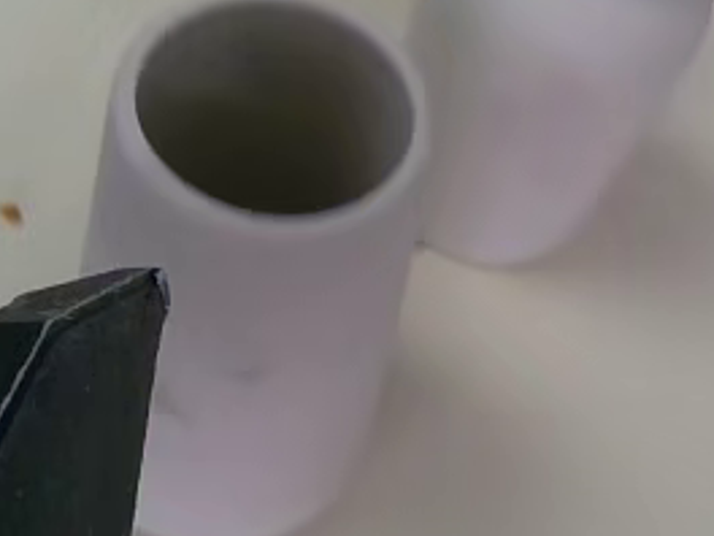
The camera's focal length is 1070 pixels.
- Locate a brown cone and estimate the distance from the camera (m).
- I can't answer that: there isn't a brown cone in the photo.
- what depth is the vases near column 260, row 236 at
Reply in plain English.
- 0.175 m.
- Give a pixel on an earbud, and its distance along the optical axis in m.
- I can't see the earbud here.
